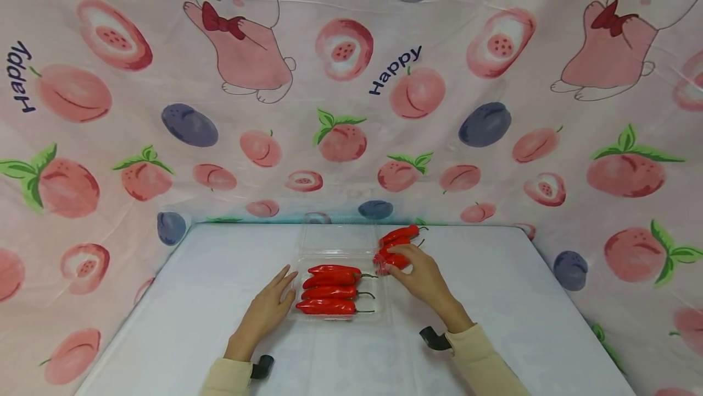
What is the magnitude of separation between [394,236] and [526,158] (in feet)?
1.249

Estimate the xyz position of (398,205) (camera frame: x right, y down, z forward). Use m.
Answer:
(0.136, 0.019, 0.743)

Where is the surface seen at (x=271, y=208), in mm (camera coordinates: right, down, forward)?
(-228, 30, 766)

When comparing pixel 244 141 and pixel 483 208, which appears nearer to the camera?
pixel 244 141

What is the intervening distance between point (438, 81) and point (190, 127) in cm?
49.3

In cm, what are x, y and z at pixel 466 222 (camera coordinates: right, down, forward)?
(34.5, 7.5, 77.9)

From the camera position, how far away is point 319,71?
0.452 metres

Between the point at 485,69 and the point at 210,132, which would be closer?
the point at 485,69

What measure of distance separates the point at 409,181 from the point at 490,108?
243 millimetres

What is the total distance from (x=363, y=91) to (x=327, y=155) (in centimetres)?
17.4

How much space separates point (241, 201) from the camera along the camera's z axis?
0.715 metres

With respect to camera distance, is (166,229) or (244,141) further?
(166,229)

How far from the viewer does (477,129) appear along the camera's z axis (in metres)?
0.553

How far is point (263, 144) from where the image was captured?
56.5 centimetres

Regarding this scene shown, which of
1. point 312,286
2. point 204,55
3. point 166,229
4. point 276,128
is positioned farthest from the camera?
point 166,229

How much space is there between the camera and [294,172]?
0.630m

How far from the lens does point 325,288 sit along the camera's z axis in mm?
599

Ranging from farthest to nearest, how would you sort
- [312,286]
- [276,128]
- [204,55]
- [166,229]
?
[166,229] → [312,286] → [276,128] → [204,55]

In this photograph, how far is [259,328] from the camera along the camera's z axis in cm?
47.3

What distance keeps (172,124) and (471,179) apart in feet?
2.222

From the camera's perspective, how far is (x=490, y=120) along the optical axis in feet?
1.752

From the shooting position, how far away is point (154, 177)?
0.625 meters

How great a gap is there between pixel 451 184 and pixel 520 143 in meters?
0.172
